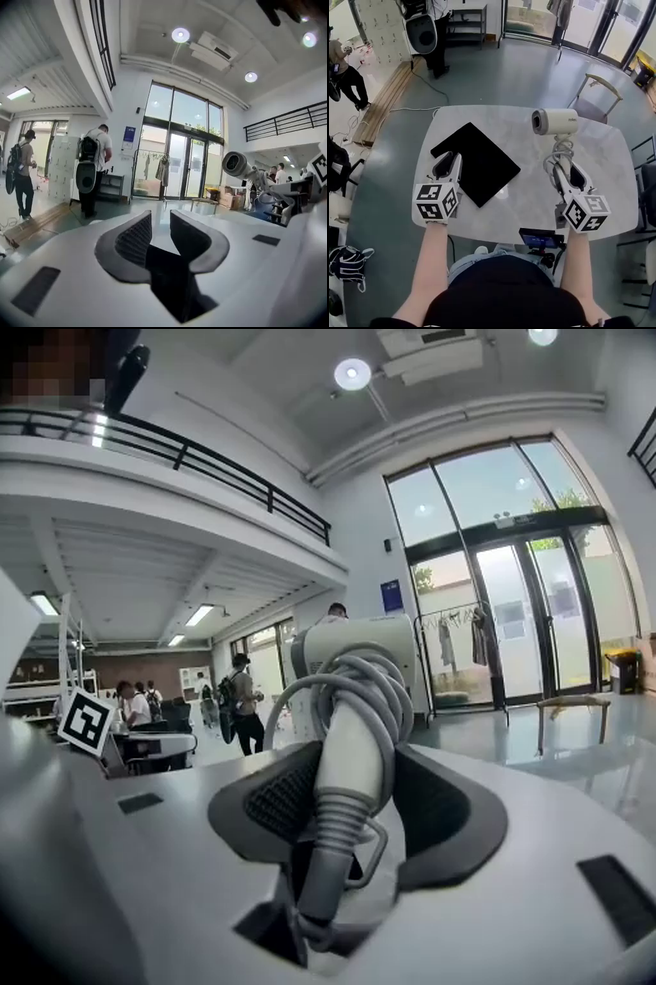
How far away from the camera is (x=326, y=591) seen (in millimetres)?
3311

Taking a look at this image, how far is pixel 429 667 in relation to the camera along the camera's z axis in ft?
8.24

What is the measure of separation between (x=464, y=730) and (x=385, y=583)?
2.25 metres

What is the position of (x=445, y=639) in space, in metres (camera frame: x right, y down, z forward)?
(1.431, -0.211, 2.100)

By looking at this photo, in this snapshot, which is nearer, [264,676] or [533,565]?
[533,565]

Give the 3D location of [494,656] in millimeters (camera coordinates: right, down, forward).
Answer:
(1852, 4, 1703)

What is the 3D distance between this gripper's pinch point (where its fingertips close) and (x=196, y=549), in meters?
2.75

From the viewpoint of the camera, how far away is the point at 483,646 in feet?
6.08

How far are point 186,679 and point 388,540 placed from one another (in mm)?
6245

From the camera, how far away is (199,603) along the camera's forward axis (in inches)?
131.47

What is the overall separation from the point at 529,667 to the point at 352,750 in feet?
10.12

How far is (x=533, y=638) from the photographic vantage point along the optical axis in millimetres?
1674

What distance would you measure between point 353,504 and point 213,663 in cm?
579.1

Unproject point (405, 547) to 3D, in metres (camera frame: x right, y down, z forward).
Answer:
(1.152, -1.709, 2.585)

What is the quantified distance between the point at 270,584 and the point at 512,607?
3731mm

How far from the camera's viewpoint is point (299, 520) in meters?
2.71

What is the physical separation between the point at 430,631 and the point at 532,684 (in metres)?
1.65

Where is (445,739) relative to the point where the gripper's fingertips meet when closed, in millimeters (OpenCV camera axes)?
(1215, 859, 1645)

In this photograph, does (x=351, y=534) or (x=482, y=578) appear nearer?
(x=482, y=578)

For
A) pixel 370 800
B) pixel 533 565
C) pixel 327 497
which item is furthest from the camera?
pixel 327 497

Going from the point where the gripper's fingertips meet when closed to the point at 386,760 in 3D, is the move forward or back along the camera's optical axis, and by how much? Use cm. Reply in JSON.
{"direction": "back", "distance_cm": 2.6}

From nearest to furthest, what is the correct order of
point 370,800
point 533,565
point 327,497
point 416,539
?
point 370,800 < point 533,565 < point 416,539 < point 327,497

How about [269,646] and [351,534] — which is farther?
[269,646]

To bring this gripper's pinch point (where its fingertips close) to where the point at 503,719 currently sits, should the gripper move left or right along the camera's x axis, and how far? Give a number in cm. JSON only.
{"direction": "right", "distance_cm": 202.8}

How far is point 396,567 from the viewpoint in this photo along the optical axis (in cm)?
254.3

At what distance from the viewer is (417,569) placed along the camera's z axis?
2536mm

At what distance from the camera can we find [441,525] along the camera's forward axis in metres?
2.25
